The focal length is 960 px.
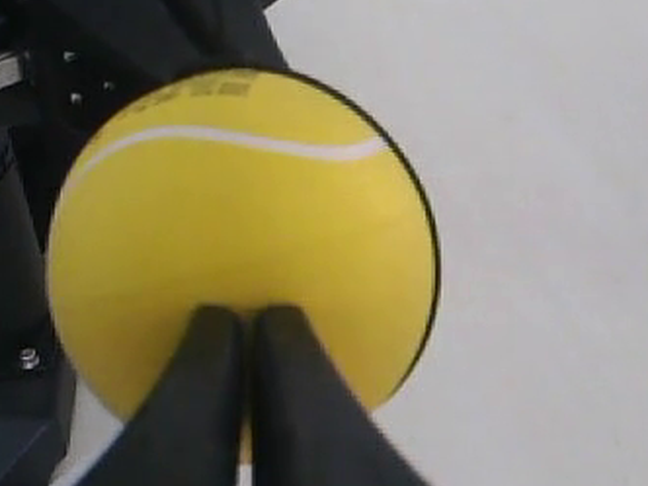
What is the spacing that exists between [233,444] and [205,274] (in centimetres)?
3.2

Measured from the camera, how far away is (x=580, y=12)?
747 mm

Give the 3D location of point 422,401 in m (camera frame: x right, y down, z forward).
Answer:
(0.042, 0.068, 0.436)

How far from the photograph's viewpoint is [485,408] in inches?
16.93

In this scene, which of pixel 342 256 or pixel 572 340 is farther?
pixel 572 340

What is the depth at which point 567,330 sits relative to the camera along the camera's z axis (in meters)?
0.464

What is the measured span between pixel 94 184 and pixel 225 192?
1.7cm

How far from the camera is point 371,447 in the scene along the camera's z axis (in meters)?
0.087

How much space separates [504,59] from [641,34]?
10.5 centimetres

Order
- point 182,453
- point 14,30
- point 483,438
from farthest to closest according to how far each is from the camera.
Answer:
point 483,438, point 14,30, point 182,453

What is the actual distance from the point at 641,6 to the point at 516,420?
445 millimetres

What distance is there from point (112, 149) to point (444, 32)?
654 millimetres

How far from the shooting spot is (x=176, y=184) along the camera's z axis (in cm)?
11.8

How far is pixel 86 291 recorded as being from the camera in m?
0.121

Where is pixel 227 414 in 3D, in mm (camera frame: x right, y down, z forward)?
(-9, 16, 92)

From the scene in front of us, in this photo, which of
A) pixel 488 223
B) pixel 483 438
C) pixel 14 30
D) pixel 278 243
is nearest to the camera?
pixel 278 243

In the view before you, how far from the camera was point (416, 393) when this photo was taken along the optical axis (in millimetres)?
440

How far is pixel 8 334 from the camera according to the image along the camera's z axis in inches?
16.99

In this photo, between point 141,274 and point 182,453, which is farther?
point 141,274

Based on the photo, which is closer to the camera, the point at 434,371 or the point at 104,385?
the point at 104,385

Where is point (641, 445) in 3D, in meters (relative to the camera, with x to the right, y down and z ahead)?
(0.125, 0.079, 0.409)

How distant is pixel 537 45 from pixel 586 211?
21.1 centimetres

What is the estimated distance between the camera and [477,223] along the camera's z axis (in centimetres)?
53.7
